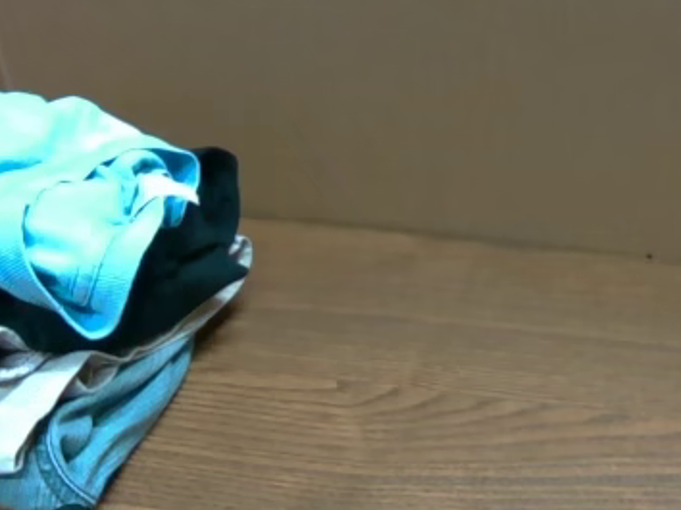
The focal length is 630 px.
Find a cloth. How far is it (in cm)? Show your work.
Position in the image: (97, 426)
Edges: (50, 416), (96, 500)
Span in the image = √((96 - 50)² + (500 - 416)²) = 96 px
True span ≈ 4.5 cm
Depth = focal length × true span / span in the image = 630 × 4.5 / 96 = 29.5 cm
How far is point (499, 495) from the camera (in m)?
0.329
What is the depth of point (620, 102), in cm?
52.9
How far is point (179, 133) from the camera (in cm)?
59.7
